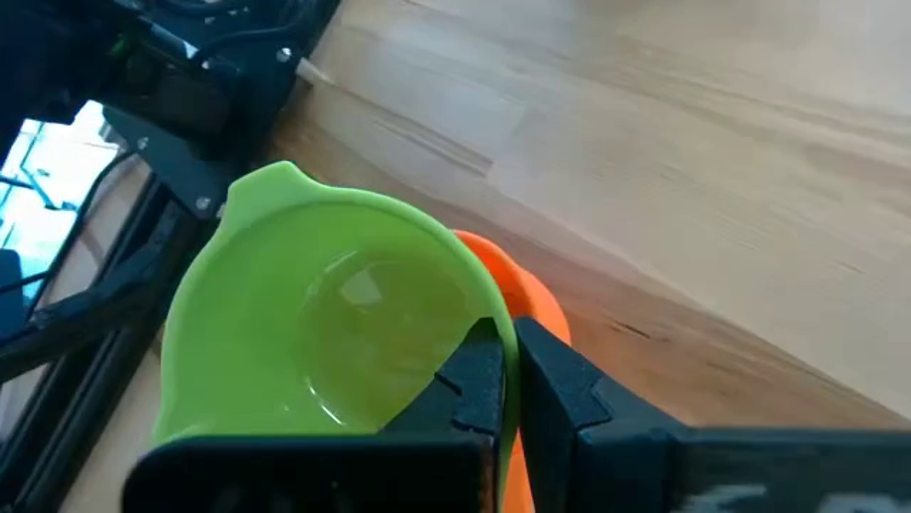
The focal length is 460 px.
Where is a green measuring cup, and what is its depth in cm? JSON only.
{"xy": [336, 292], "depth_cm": 12.5}
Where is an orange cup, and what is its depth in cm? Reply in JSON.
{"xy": [530, 298], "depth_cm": 15.1}
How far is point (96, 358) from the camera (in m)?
0.330
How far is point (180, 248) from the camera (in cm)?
31.4
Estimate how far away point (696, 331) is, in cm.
17.0
